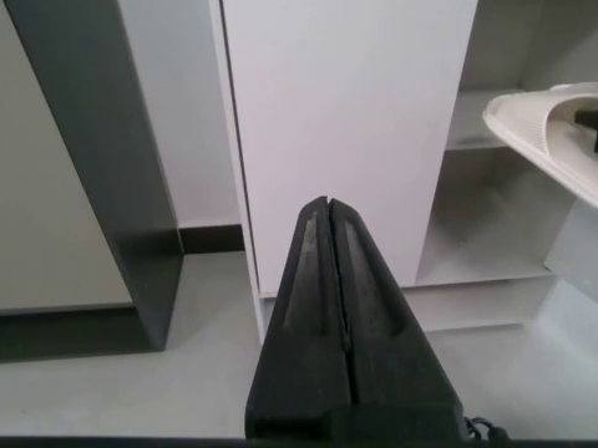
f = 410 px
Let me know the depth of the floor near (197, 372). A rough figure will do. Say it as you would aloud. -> seventy-three centimetres
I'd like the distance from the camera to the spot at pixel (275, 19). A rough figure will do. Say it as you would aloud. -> forty centimetres
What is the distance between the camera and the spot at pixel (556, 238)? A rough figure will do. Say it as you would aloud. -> sixty-six centimetres
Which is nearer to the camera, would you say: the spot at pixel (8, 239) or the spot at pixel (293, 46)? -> the spot at pixel (293, 46)
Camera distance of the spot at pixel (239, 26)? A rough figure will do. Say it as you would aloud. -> forty centimetres
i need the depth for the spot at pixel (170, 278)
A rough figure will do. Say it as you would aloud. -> eighty-three centimetres
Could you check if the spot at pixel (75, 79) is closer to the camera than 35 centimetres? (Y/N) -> N
